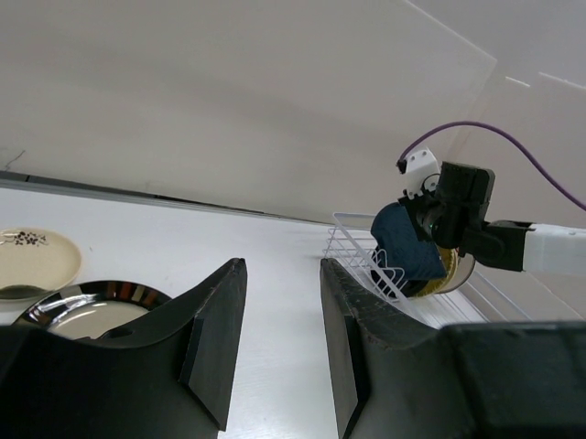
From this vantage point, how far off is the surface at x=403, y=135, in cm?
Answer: 96.6 centimetres
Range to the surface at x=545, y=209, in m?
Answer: 0.843 metres
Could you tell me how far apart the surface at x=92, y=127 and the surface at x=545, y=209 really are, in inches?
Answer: 39.5 inches
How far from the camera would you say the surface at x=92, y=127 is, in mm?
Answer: 669 millimetres
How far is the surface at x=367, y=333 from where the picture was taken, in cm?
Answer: 6.9 centimetres
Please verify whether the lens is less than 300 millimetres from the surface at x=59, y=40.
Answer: No
